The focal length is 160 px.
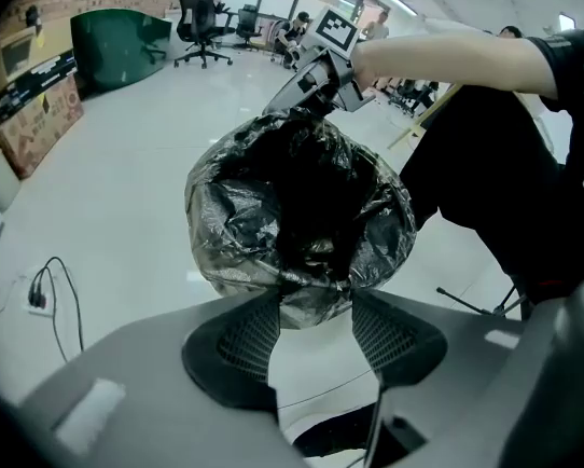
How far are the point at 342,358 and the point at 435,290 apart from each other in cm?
45.0

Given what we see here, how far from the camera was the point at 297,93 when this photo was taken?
0.178 metres

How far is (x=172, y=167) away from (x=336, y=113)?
3.994ft

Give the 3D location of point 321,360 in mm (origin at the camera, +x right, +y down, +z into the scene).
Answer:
(59, 296, 331)

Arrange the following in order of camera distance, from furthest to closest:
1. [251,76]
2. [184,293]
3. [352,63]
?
[251,76] > [184,293] > [352,63]

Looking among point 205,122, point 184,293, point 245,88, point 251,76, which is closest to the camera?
point 184,293

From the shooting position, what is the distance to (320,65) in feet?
0.492

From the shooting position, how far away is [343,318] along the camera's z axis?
0.389 meters

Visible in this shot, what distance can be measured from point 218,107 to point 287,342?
44.02 inches

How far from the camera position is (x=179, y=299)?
335 mm

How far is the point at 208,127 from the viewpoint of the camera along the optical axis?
24.85 inches

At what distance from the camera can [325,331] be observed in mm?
367

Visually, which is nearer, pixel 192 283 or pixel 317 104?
pixel 317 104

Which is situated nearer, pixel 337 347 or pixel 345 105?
pixel 345 105

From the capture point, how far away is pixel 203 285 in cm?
36.3

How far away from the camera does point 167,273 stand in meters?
0.352

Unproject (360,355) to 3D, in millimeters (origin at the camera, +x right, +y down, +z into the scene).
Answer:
(161, 314, 348)

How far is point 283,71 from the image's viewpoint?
1560mm

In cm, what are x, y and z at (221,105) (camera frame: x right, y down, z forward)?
(-44.4, -73.7, 76.0)

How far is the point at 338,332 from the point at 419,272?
39.1 cm

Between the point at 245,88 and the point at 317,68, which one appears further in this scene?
the point at 245,88

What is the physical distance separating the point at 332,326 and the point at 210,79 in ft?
5.974

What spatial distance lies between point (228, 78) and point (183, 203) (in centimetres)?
144.0
